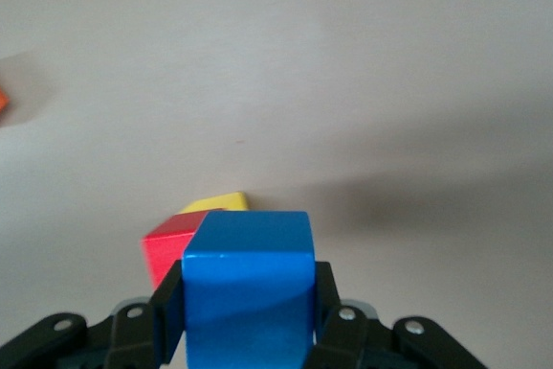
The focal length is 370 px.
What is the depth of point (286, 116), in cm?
32.6
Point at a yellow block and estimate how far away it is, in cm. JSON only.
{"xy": [234, 200], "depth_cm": 33.3}
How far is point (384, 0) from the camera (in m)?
0.297
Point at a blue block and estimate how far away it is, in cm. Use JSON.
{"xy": [248, 260], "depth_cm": 13.4}
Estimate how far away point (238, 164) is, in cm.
34.1
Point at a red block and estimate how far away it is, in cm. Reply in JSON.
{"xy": [165, 243], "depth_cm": 25.1}
